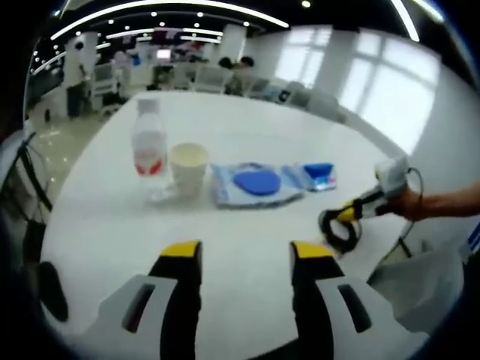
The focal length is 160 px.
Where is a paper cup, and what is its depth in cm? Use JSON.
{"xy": [189, 157], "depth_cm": 24.5}
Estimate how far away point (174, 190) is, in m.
0.279
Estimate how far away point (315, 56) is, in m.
2.473
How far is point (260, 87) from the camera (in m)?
2.429
